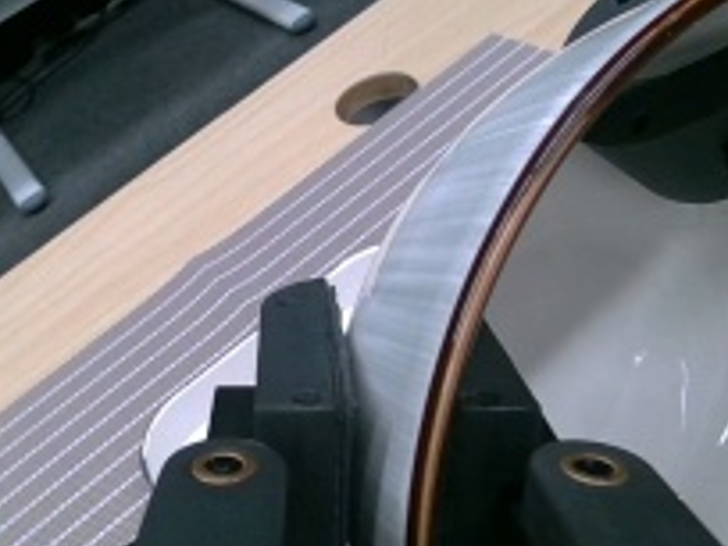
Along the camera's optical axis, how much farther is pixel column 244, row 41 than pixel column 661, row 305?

About 1.798 meters.

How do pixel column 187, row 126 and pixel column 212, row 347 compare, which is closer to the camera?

Looks like pixel column 212, row 347.

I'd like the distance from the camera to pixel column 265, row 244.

Roughly 0.397 meters from the viewpoint.

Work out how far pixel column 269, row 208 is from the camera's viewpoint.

About 0.415 meters.

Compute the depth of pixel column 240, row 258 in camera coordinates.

0.394 meters.

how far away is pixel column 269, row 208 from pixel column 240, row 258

I get 0.036 meters.

